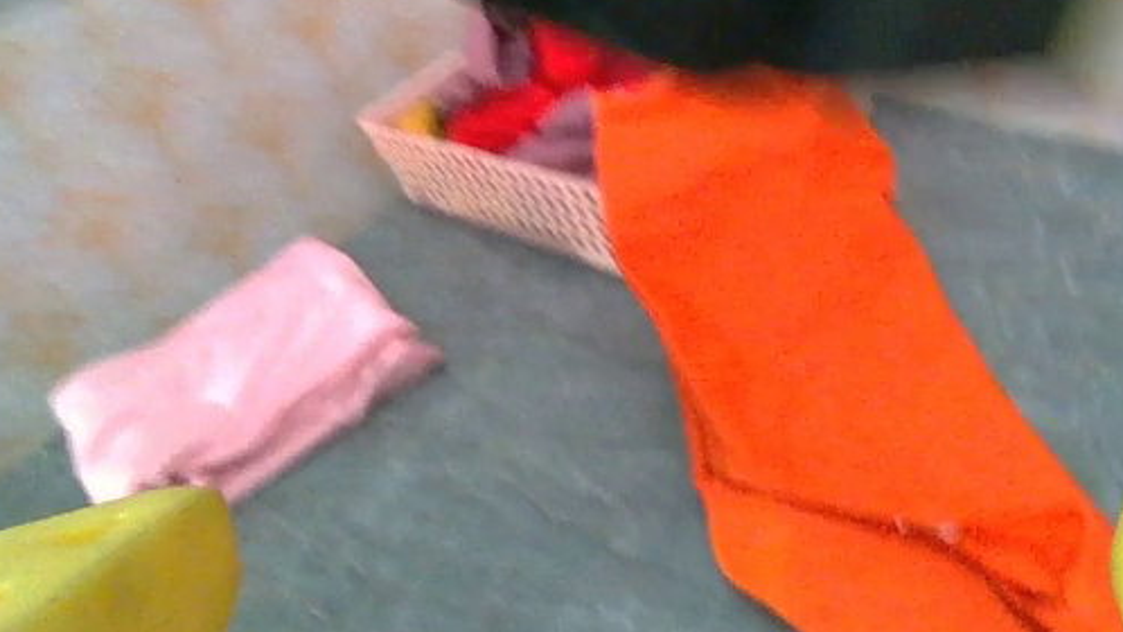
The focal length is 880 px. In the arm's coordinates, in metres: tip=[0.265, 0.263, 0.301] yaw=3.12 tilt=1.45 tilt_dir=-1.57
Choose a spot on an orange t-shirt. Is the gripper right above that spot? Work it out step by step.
Orange t-shirt: at (842, 362)
Where the gripper would land: below the picture
Offset right in the picture ≈ 0.034 m
Offset up in the picture ≈ 0.273 m
Picture right, in the arm's axes = (cos(yaw), sin(yaw)) = (cos(3.12), sin(3.12)) = (-1.000, 0.022)
Picture up, in the arm's axes = (-sin(yaw), cos(yaw)) = (-0.022, -1.000)
Move = offset right · picture right + offset up · picture up = 0.034 · (-1.000, 0.022) + 0.273 · (-0.022, -1.000) = (-0.040, -0.272) m
Goal = tip + move = (0.265, 0.263) + (-0.040, -0.272) = (0.225, -0.009) m
Distance to move = √((-0.040)² + (-0.272)²) = 0.275 m
Lined up (within 0.02 m)? 0.275 ≥ 0.02, so no
